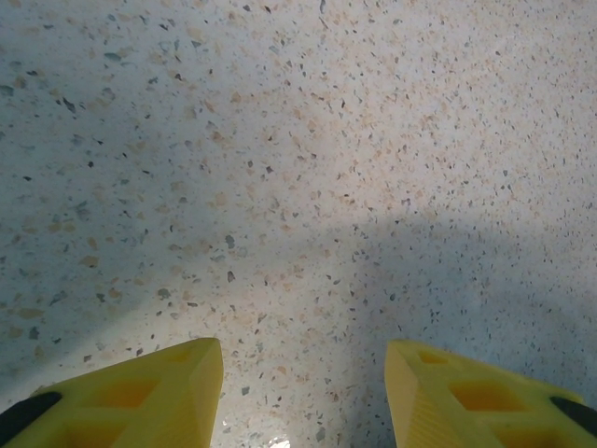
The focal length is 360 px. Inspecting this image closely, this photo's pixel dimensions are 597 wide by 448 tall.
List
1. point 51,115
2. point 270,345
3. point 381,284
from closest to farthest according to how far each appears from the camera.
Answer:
point 51,115
point 270,345
point 381,284

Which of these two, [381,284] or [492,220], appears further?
[492,220]

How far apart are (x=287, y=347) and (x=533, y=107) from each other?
0.215m

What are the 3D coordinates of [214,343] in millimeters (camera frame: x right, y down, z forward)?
(-20, 29, 86)

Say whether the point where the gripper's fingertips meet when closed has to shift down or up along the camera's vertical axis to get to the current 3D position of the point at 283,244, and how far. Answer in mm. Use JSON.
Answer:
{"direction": "up", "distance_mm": 27}

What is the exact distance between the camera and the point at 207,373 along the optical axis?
82 mm

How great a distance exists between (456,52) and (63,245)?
0.653 ft

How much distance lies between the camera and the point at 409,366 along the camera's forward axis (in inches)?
2.89

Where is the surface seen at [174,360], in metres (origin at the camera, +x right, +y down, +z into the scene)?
(-0.026, 0.029, 0.076)

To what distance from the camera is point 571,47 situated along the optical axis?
0.838 ft

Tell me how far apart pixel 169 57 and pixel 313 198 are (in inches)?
2.74

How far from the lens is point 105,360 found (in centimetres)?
10.4

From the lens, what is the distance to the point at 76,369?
101 mm

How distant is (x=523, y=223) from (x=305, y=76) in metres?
0.164

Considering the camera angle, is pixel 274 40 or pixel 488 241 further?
pixel 488 241

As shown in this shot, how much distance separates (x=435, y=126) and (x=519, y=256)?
0.098m

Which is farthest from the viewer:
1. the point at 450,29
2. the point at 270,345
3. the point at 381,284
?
the point at 450,29

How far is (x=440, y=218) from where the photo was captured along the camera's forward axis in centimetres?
17.9

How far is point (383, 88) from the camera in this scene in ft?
0.534

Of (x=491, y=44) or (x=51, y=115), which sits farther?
(x=491, y=44)

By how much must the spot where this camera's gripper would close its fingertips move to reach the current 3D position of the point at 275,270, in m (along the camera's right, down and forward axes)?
(-0.010, -0.017, 0.040)

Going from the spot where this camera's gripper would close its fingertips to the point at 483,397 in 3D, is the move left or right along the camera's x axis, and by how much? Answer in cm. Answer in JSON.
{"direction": "right", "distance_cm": 3.5}

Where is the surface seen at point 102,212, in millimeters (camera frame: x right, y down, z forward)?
(-57, -3, 105)

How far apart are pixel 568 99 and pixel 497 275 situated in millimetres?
148

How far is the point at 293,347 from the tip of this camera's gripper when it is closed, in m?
0.044

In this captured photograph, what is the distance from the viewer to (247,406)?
0.412ft

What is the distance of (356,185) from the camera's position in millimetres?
153
